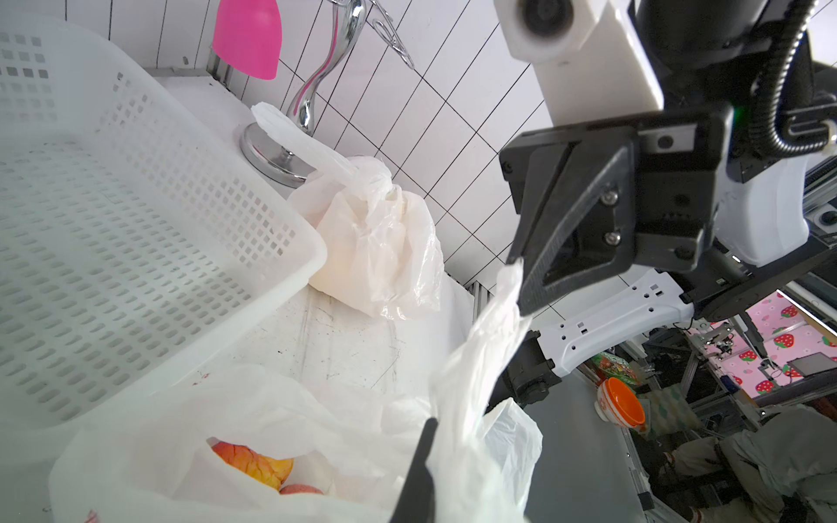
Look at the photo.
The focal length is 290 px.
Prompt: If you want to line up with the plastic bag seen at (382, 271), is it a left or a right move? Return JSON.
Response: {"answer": "left"}

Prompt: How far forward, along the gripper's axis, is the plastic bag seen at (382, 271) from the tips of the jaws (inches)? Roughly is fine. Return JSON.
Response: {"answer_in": 11}

